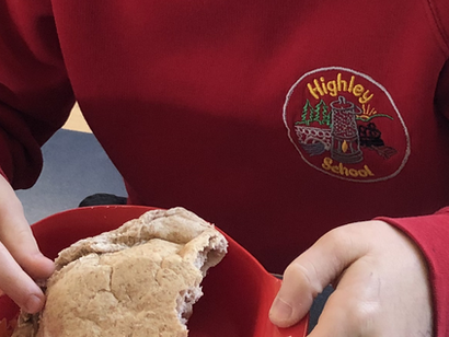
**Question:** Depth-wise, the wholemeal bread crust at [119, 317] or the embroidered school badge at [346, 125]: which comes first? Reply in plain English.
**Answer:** Of the embroidered school badge at [346, 125] and the wholemeal bread crust at [119, 317], the one nearer the lens is the wholemeal bread crust.

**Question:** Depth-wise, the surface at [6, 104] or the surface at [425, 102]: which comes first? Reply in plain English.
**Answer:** Of the surface at [425, 102] and the surface at [6, 104], the one nearer the lens is the surface at [425, 102].

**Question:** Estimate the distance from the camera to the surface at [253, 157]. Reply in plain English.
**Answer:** The camera depth at the surface at [253, 157] is 67.1 centimetres.

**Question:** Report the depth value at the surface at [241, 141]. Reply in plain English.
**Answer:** The picture puts the surface at [241, 141] at a depth of 66.2 centimetres.

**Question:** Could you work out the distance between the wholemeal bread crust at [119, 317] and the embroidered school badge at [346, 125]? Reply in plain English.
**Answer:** The distance separating the wholemeal bread crust at [119, 317] and the embroidered school badge at [346, 125] is roughly 18.4 centimetres.

